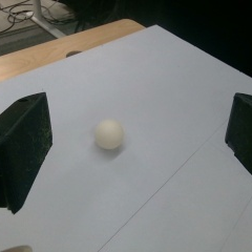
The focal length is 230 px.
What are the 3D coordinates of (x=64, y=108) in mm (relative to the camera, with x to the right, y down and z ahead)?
(-96, -27, 355)

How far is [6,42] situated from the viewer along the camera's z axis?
168.0cm

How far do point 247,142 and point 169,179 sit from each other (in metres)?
0.219

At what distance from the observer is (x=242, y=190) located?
0.307 m

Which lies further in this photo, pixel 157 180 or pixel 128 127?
pixel 128 127

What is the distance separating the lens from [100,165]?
0.298 meters

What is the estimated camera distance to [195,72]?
0.489m

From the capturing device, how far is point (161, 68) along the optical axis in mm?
477

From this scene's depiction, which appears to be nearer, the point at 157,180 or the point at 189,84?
the point at 157,180

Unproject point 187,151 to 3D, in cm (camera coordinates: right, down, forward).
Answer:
(9.1, 3.8, 33.8)

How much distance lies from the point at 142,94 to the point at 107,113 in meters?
0.082

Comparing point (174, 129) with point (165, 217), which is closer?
point (165, 217)

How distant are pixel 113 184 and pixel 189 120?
17.9cm

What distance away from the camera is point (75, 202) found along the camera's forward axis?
0.259m

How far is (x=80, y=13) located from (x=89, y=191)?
6.634ft

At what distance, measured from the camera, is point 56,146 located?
0.307m

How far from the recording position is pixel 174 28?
1.390m
